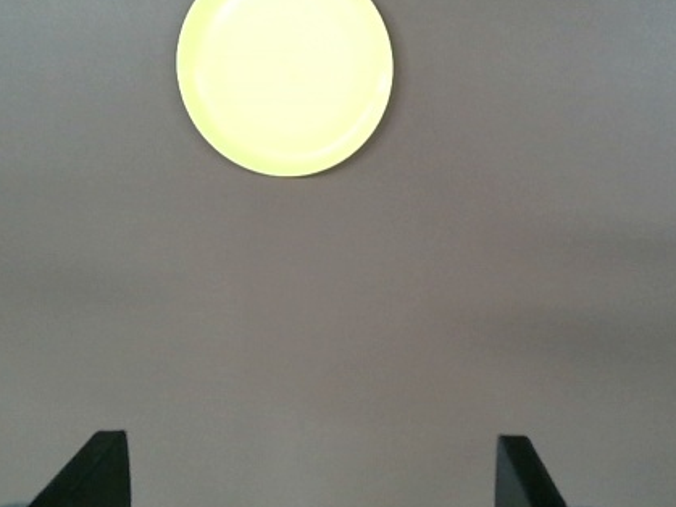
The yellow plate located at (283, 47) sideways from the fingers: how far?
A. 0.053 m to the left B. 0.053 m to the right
A.
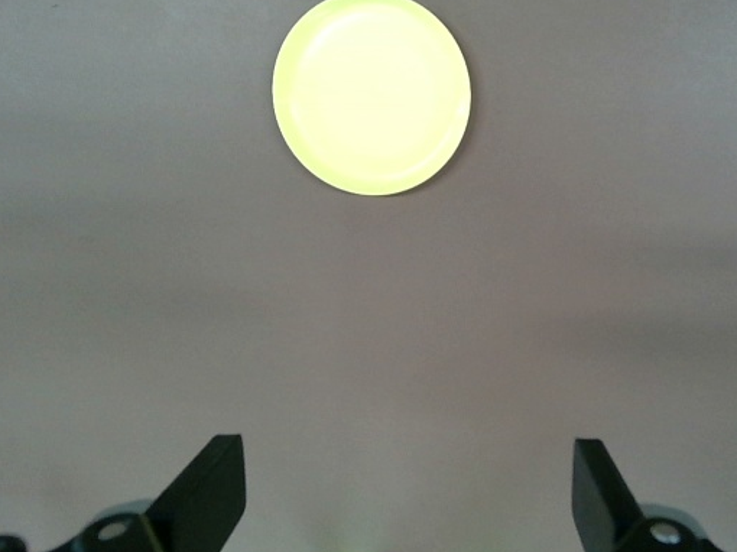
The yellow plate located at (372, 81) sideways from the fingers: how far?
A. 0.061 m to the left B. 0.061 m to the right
A.
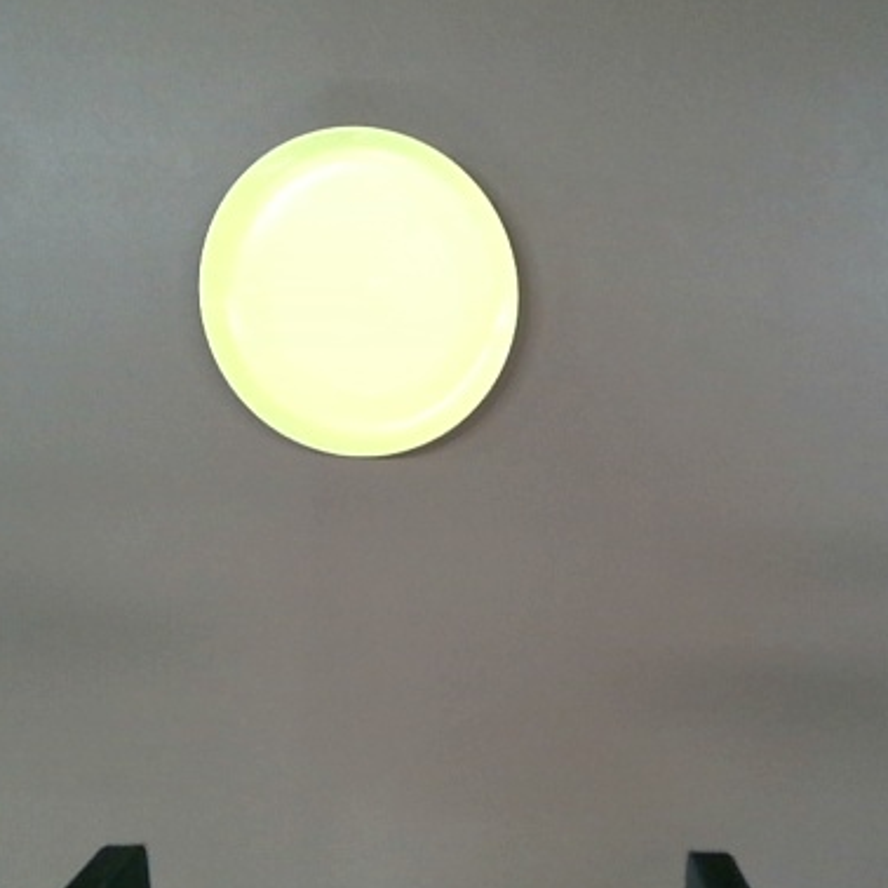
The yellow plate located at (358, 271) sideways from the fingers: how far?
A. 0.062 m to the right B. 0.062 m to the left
B.
